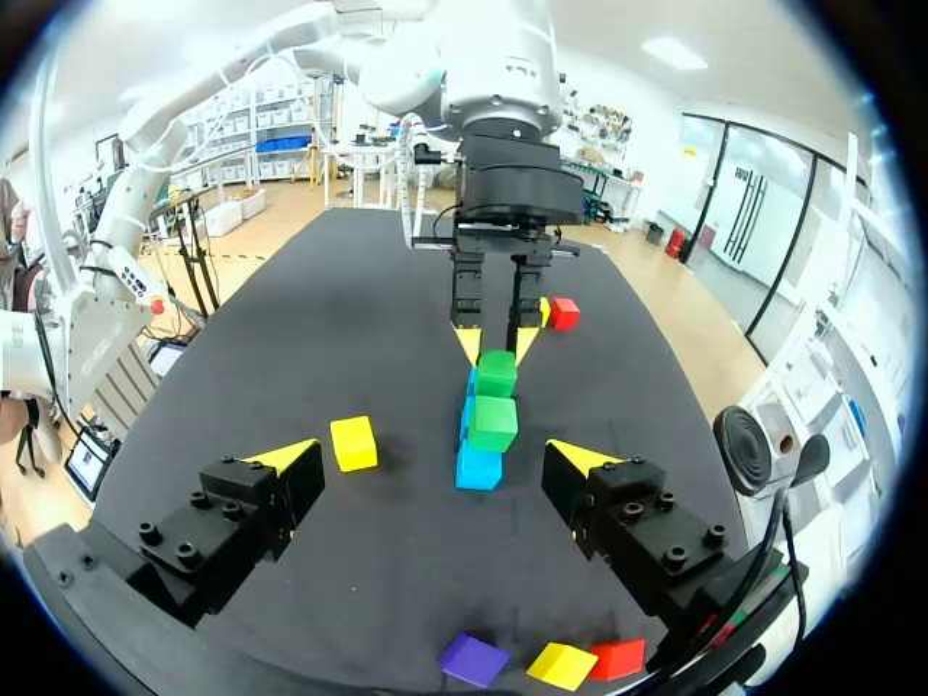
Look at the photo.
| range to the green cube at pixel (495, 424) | 202 millimetres |
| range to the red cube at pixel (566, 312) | 380 millimetres |
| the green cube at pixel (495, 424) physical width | 33 millimetres |
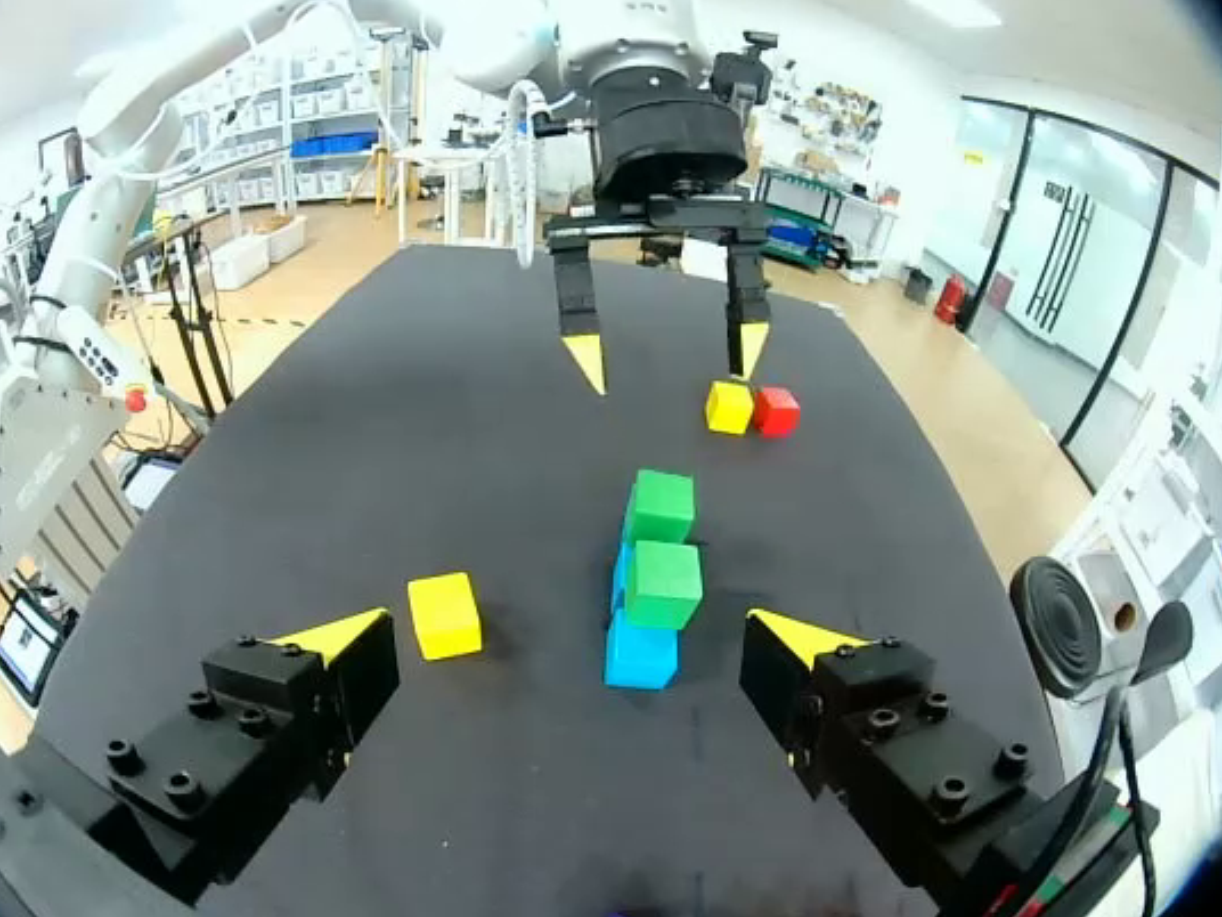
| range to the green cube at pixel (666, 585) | 202 millimetres |
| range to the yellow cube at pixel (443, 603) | 210 millimetres |
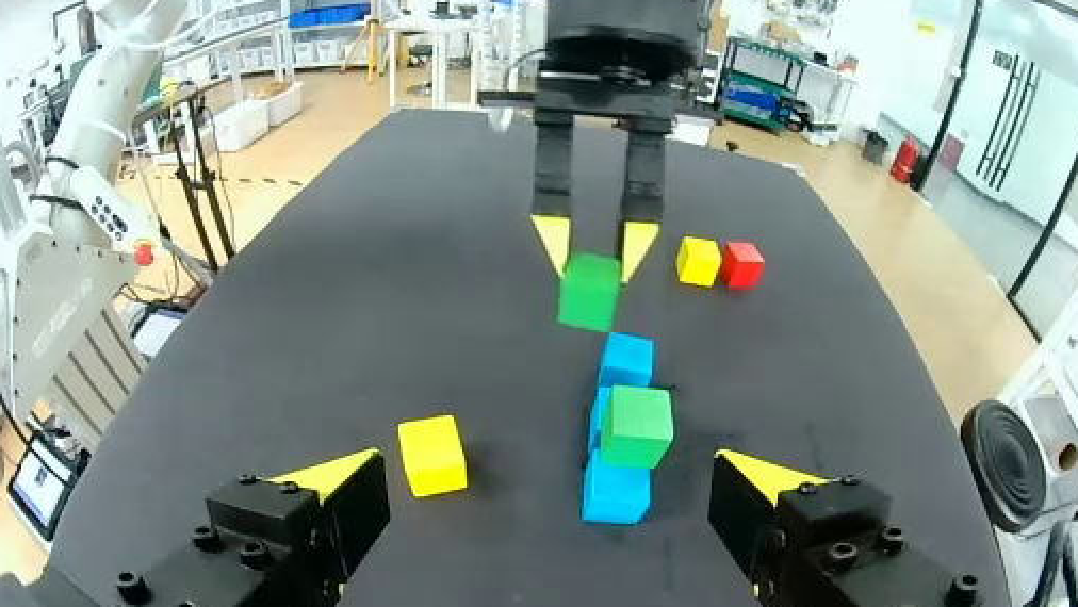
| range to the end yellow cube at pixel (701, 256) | 377 millimetres |
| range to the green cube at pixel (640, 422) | 203 millimetres |
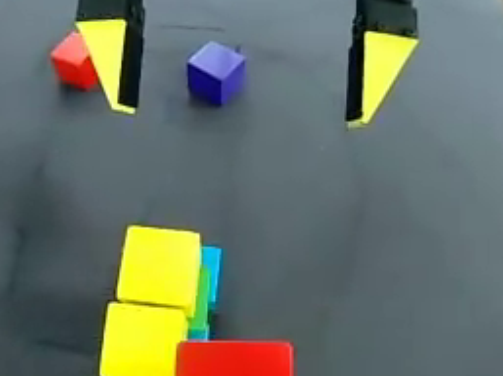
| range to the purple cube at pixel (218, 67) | 268 millimetres |
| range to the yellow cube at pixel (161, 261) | 163 millimetres |
